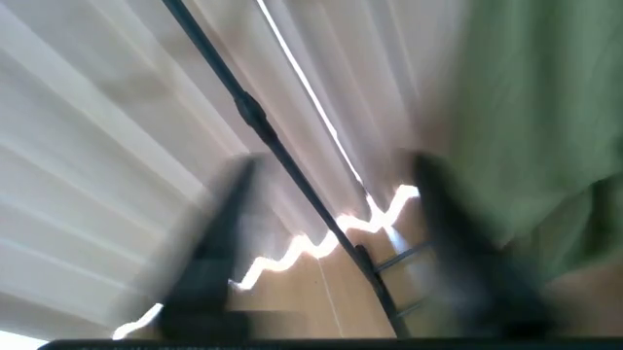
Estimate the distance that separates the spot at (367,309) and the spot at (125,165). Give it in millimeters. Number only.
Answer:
855
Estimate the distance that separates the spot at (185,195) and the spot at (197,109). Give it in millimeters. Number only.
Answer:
297
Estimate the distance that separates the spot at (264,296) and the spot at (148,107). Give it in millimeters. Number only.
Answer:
844
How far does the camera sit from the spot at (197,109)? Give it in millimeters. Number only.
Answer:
810
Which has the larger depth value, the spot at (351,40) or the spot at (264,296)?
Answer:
spot at (264,296)
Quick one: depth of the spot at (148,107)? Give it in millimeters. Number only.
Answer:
748
